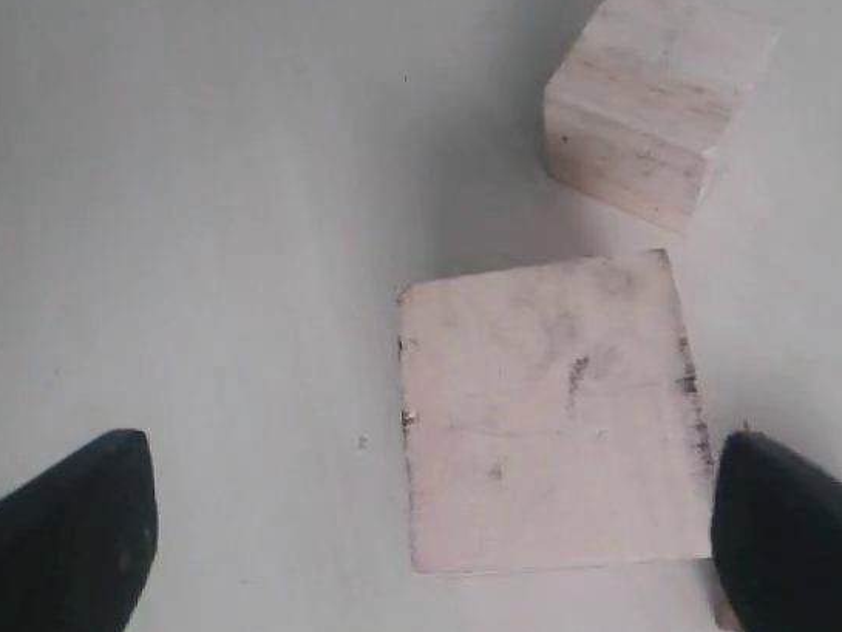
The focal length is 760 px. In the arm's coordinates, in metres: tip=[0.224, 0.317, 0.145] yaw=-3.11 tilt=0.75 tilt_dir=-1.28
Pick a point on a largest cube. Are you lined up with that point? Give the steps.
Largest cube: pixel (556, 444)
Spot straight below the gripper: (493, 508)
Error right in the image ≈ 0.016 m
Error up in the image ≈ 0.014 m
Image right, in the arm's axes = (cos(yaw), sin(yaw)) = (cos(-3.11), sin(-3.11)) = (-1.000, -0.032)
Image up, in the arm's axes = (-sin(yaw), cos(yaw)) = (0.032, -1.000)
Move = error right × image right + error up × image up = 0.016 × (-1.000, -0.032) + 0.014 × (0.032, -1.000) = (-0.016, -0.015) m
Goal = tip + move = (0.224, 0.317) + (-0.016, -0.015) = (0.208, 0.302) m
Length of the move = √((-0.016)² + (-0.015)²) = 0.022 m
Lined up (within 0.02 m)? 0.022 ≥ 0.02, so no
